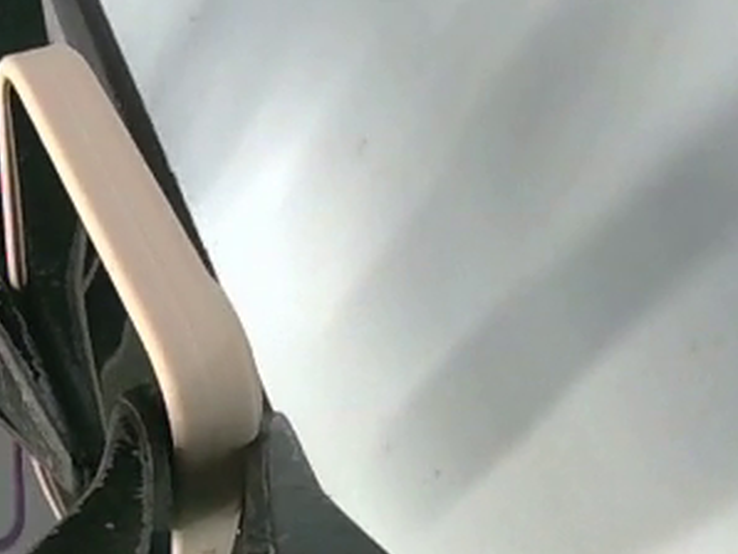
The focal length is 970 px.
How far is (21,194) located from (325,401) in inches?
7.50

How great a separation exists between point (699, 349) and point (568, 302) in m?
0.04

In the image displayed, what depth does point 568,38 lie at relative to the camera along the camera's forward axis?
285 mm

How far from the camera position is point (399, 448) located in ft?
1.04

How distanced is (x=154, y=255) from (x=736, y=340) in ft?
0.52

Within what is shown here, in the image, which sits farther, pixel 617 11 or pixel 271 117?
pixel 271 117

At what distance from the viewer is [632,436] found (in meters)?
0.25

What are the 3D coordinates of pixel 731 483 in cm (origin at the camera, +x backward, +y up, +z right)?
(-23.3, -4.8, 8.2)

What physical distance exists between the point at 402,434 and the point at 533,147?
99 millimetres

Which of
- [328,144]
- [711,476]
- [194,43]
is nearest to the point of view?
[711,476]

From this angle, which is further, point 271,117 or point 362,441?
point 271,117

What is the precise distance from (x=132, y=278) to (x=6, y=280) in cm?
7.7

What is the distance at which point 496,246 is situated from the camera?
0.30m

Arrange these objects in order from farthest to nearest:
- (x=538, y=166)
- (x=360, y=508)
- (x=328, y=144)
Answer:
(x=328, y=144), (x=360, y=508), (x=538, y=166)

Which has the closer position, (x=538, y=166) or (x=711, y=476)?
(x=711, y=476)

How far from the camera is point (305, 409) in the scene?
0.35m

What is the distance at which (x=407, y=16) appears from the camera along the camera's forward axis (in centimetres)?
33.7

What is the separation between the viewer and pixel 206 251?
1.377ft

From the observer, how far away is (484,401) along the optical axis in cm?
29.2

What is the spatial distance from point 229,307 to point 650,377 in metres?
0.15

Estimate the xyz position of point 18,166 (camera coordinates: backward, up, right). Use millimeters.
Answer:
(-168, 20, -63)

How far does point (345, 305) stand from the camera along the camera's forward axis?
1.134 ft

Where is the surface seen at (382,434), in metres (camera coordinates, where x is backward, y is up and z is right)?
(-0.323, -0.052, 0.004)
